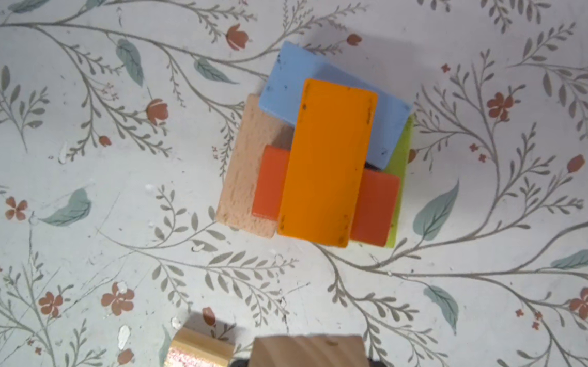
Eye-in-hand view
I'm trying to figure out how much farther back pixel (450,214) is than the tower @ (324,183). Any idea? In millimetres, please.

43 mm

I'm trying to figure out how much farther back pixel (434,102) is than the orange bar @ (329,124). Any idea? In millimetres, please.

42 mm

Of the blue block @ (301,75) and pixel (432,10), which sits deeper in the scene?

pixel (432,10)

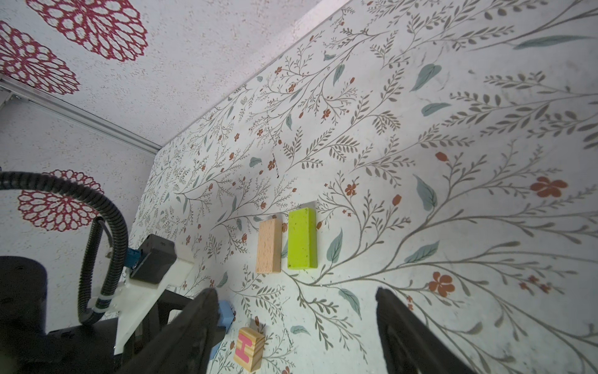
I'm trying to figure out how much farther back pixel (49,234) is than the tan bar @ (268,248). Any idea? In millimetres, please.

324 mm

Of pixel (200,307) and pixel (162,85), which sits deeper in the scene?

pixel (162,85)

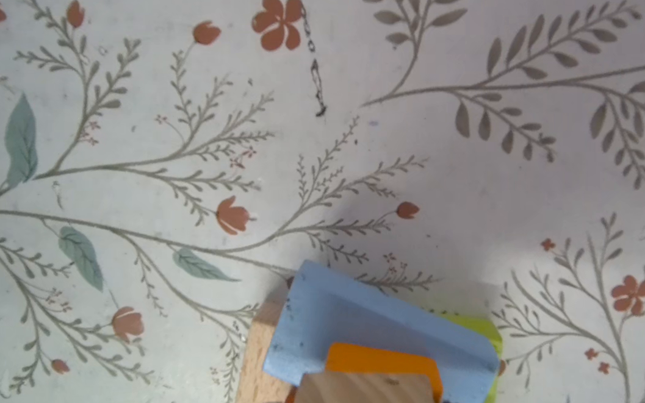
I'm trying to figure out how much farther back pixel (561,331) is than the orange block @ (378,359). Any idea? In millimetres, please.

26 mm

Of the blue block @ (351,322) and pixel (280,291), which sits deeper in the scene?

pixel (280,291)

